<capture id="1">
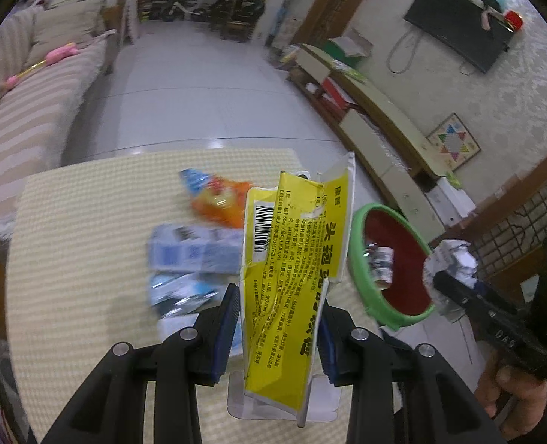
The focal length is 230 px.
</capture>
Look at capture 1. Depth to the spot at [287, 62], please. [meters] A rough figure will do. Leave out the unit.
1.90

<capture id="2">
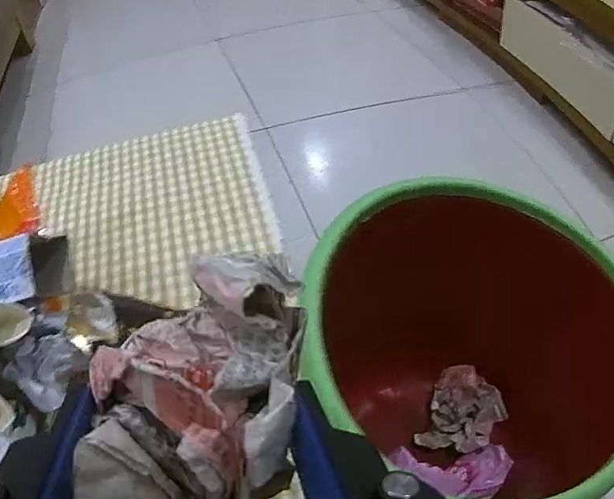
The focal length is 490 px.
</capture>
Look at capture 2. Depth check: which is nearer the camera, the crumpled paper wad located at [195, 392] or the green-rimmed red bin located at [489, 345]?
crumpled paper wad

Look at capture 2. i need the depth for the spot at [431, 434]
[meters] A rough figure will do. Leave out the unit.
0.45

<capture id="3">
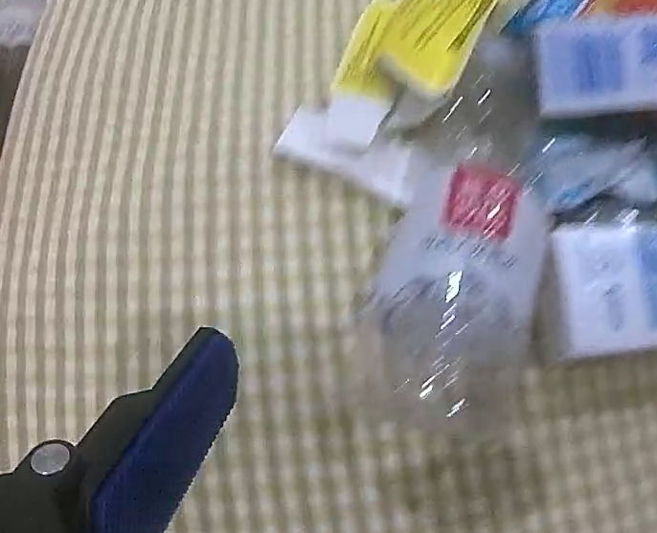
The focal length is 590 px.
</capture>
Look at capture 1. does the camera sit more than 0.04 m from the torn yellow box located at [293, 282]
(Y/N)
Y

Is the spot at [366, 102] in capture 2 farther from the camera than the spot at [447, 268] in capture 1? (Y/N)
Y

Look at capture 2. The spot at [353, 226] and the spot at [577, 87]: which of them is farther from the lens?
spot at [577, 87]

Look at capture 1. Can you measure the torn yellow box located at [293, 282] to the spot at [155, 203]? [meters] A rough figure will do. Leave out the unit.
0.28

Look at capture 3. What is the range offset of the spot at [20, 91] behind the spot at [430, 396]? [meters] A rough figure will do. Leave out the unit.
0.11

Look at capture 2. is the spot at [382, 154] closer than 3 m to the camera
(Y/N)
Y

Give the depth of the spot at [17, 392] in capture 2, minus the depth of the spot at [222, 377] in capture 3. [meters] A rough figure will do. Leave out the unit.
0.12

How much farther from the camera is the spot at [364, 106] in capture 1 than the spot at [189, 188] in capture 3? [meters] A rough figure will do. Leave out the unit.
0.98

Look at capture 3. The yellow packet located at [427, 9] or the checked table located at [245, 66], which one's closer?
yellow packet

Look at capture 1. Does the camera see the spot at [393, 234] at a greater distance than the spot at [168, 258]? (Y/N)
Y

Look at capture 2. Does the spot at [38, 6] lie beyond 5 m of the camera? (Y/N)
N

